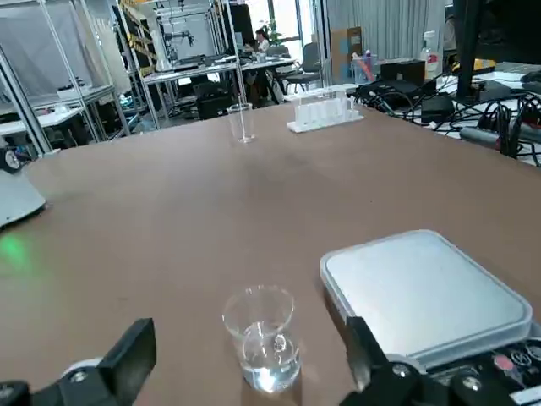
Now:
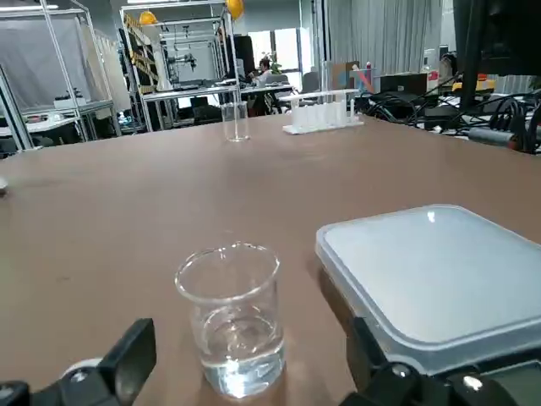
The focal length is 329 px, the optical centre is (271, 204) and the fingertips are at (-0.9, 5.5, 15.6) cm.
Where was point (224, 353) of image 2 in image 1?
[258, 360]
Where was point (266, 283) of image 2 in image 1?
[287, 321]
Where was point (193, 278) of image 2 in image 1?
[232, 313]
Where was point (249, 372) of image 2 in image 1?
[276, 375]
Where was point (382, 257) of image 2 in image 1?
[372, 285]
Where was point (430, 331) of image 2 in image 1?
[402, 346]
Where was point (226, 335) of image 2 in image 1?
[258, 347]
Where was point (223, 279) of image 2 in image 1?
[252, 310]
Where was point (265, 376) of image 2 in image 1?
[287, 377]
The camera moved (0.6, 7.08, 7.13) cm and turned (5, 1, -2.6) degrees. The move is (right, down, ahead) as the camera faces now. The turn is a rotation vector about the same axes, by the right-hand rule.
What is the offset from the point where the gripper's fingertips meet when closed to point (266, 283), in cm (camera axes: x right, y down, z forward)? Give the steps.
In image 1: (287, 321)
Lens distortion: small
With the camera's turn undone = (287, 321) rotated by (-5, -1, 2.6) degrees = (276, 355)
Parallax in y = 355 − 283 = 72 px
Pixels from centre = 355 − 204 = 151 px
Depth = (focal length × move down − pixels from centre × move ahead) / parallax = (329 × 7.08 − 151 × 7.13) / 72 = (2329.32 − 1076.63) / 72 = 1252.69 / 72 = 17.4 cm
Right of the camera = (x − centre x) × depth / focal length = (266 − 271) × 17.4 / 329 = -0.3 cm
Down from the camera = (y − centre y) × depth / focal length = (283 − 204) × 17.4 / 329 = 4.2 cm
Offset = (right, down, depth) − fingertips = (-0.3, 4.2, 17.4) − (-0.9, 5.5, 15.6) = (0.6, -1.3, 1.8) cm
Between the fingers? no
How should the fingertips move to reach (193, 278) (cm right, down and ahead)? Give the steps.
In image 1: (232, 313)
Lens distortion: small
With the camera's turn undone = (232, 313) rotated by (-5, -1, 2.6) degrees = (219, 344)
Parallax in y = 344 − 278 = 66 px
Pixels from centre = 344 − 204 = 140 px
Depth = (focal length × move down − pixels from centre × move ahead) / parallax = (329 × 7.08 − 140 × 7.13) / 66 = (2329.32 − 998.2) / 66 = 1331.12 / 66 = 20.2 cm
Right of the camera = (x − centre x) × depth / focal length = (193 − 271) × 20.2 / 329 = -4.8 cm
Down from the camera = (y − centre y) × depth / focal length = (278 − 204) × 20.2 / 329 = 4.5 cm
Offset = (right, down, depth) − fingertips = (-4.8, 4.5, 20.2) − (-0.9, 5.5, 15.6) = (-3.9, -1.0, 4.6) cm
Between the fingers? no
